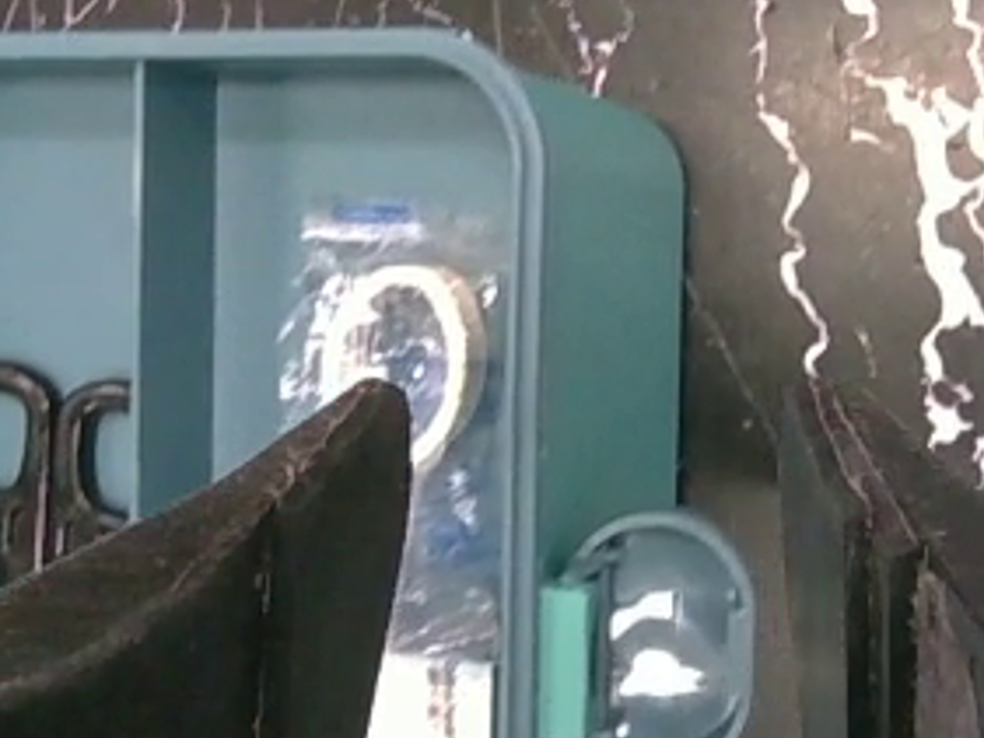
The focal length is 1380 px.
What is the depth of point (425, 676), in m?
0.254
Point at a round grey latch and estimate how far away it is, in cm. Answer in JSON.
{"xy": [677, 606], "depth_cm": 24.8}
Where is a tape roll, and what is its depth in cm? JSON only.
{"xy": [358, 344], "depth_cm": 25.1}
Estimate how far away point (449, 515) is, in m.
0.248
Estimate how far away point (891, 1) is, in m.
0.340
